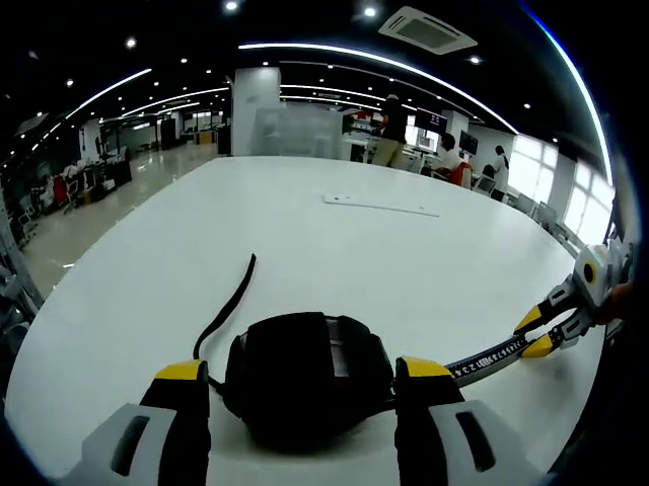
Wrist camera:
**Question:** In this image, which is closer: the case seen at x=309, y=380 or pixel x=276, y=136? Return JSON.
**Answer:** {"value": "case seen at x=309, y=380"}

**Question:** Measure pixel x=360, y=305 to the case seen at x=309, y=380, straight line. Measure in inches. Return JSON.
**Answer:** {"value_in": 6.2}

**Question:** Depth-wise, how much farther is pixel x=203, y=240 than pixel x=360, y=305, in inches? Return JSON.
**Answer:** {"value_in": 2.7}

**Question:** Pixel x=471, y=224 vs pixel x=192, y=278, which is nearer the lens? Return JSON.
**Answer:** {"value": "pixel x=192, y=278"}

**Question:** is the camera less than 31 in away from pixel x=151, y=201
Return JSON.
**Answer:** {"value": true}

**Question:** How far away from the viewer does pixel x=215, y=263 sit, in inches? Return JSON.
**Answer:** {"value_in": 9.6}

